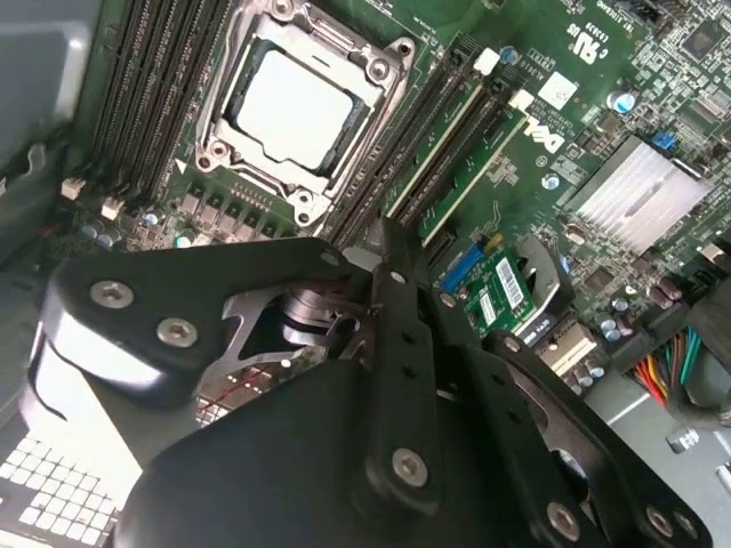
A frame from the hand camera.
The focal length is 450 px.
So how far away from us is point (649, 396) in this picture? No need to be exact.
25cm
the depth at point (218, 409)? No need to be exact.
26cm
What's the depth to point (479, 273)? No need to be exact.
23cm
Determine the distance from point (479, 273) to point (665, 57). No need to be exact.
12cm
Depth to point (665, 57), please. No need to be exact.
19cm
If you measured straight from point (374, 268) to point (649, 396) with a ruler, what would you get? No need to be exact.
21cm
